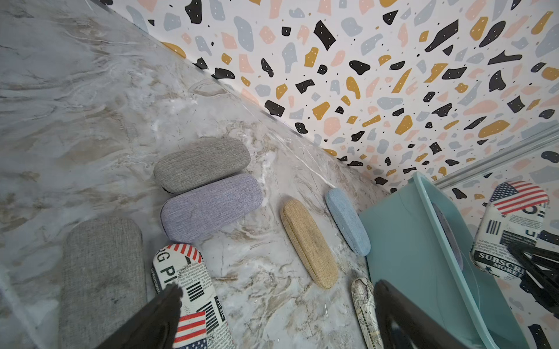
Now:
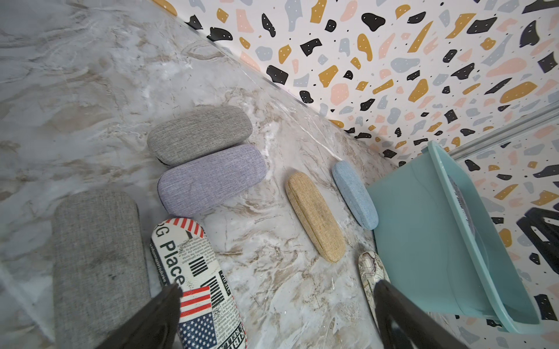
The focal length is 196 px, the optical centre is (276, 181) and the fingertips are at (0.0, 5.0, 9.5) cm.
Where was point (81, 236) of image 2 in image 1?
[89, 260]
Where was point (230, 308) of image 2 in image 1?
[224, 334]
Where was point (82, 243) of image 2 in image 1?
[89, 267]
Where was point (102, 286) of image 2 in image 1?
[105, 310]
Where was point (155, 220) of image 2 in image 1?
[156, 245]
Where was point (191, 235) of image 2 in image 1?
[190, 260]
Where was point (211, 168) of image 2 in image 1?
[211, 196]
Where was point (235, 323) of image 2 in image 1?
out of view
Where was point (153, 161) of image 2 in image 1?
[158, 189]
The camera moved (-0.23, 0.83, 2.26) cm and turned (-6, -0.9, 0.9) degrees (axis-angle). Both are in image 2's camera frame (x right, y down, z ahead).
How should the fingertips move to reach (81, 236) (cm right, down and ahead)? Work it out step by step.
Same point in image 1: (89, 260)
Lens distortion: small
Corrected for the turn = (89, 260) rotated by (6, 0.9, -0.9) degrees = (102, 239)
Disparity in x = 102 − 81 = 21 px
Pixels from centre = 102 − 276 = -174 px
Depth = (focal length × move right − pixels from centre × move ahead) ÷ disparity = (196 × (-0.23) − (-174) × 2.26) ÷ 21 = (-45.08 − (-393.24)) ÷ 21 = 348.16 ÷ 21 = 16.6 cm
Right of the camera ≈ -16.5 cm
Down from the camera ≈ 4.3 cm
Offset = (right, down, depth) − fingertips = (-16.5, 4.3, 16.6) − (0.0, 5.0, 9.5) = (-16.5, -0.7, 7.1) cm
If I closed now, would that point be between the fingertips? no
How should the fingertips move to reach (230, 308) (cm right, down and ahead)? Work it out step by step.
Same point in image 1: (224, 334)
Lens distortion: small
Corrected for the turn = (224, 334) rotated by (6, 0.9, -0.9) degrees = (233, 304)
Disparity in y = 304 − 308 = -4 px, too small to triangulate
Depth by eye ≈ 21.5 cm
Right of the camera ≈ -5.0 cm
Down from the camera ≈ 13.0 cm
Offset = (right, down, depth) − fingertips = (-5.0, 13.0, 21.5) − (0.0, 5.0, 9.5) = (-5.0, 8.0, 12.0) cm
If I closed now, would that point be between the fingertips? no
